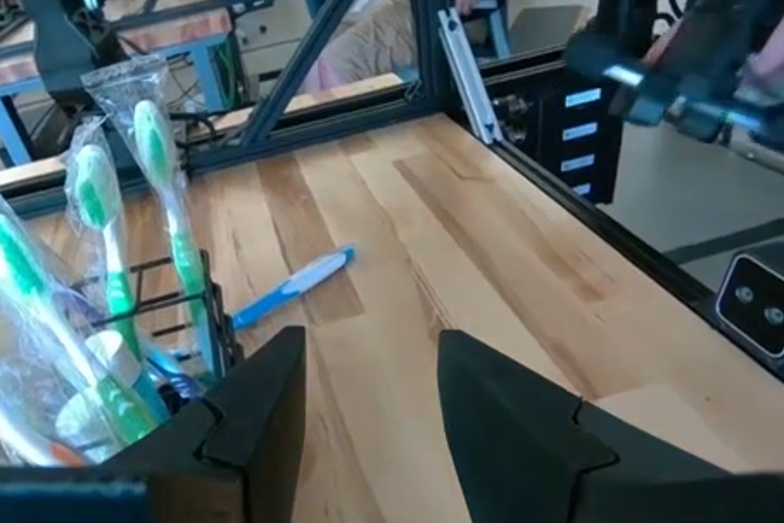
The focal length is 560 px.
left or right from the gripper to the green toothbrush at pixel 94,180 = left
in-hand camera vertical offset from the tool axis to the green toothbrush at pixel 94,180 (cm; count up as positive) = +1.6
the green toothbrush at pixel 94,180 forward offset from the gripper tips along the approach axis (cm) = 10.0
